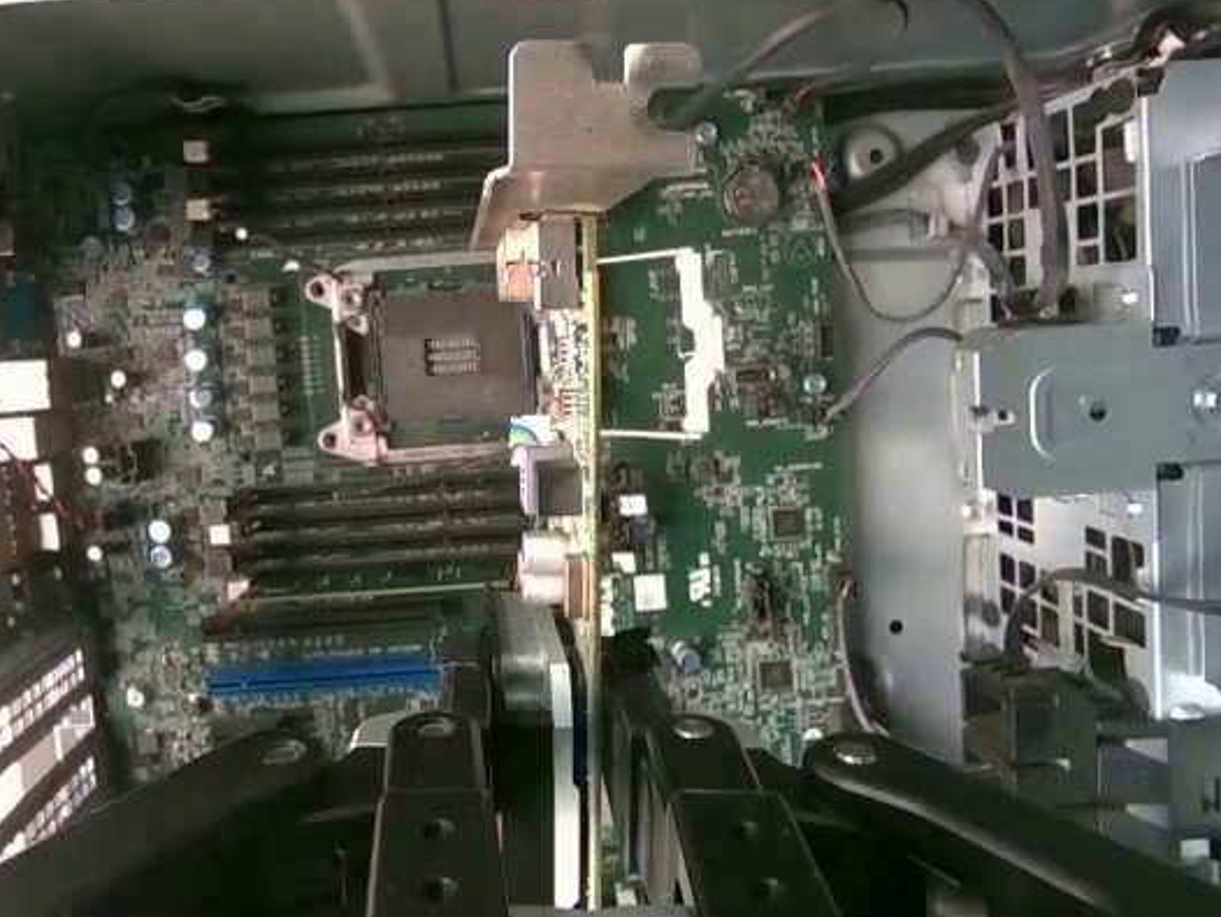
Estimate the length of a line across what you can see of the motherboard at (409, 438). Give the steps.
True span ≈ 27.6 cm
Edge pixels: (71, 451), (823, 424)
Span in the image = √((823 − 71)² + (451 − 424)²) = 752 px
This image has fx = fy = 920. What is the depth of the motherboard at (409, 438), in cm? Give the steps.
Distance = focal length × true span / span in the image = 920 × 27.6 / 752 = 33.8 cm
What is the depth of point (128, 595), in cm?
34.4
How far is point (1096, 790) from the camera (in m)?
0.28
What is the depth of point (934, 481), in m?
0.36
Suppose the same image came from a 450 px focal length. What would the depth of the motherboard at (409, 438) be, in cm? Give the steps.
Distance = focal length × true span / span in the image = 450 × 27.6 / 752 = 16.5 cm
